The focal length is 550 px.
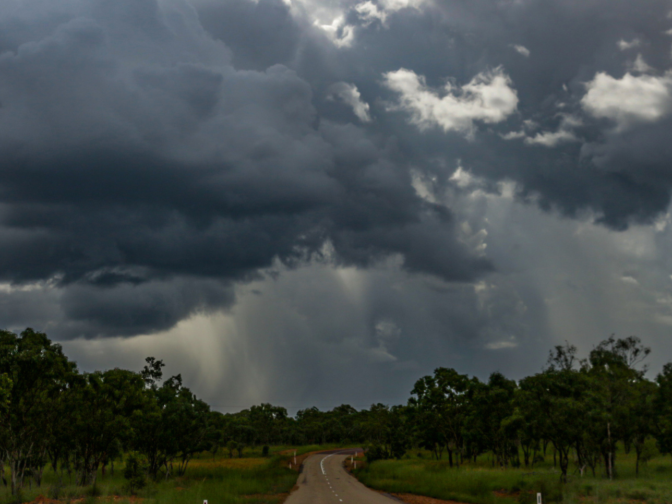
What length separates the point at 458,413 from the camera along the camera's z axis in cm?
6149

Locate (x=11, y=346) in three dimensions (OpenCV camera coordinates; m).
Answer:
(-18.53, 5.39, 31.22)

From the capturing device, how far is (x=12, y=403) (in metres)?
31.3

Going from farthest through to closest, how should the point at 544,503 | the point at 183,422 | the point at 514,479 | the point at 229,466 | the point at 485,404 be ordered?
the point at 229,466 > the point at 485,404 > the point at 183,422 > the point at 514,479 > the point at 544,503

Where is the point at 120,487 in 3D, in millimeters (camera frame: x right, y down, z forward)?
(-15418, 16900, 39018)

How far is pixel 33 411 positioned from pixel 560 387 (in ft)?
112

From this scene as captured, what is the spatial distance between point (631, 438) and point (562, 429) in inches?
1107

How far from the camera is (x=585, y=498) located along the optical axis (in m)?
29.3

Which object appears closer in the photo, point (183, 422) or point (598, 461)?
point (183, 422)

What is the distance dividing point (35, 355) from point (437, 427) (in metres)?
46.7

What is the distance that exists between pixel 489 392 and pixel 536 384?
83.1ft

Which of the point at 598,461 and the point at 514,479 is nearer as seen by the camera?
the point at 514,479

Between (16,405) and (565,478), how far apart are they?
33512 millimetres

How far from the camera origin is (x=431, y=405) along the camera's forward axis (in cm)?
6363

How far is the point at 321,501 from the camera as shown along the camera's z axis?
32.9 metres

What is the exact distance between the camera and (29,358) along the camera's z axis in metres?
30.6

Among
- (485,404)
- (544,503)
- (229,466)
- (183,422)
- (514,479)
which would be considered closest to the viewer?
(544,503)

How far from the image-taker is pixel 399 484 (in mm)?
44066

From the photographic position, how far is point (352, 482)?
173ft

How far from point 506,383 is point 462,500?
30.4m

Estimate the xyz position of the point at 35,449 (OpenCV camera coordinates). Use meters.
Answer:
(-25.47, 16.75, 46.22)

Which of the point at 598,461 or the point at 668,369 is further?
the point at 598,461

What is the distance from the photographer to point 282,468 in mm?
65543
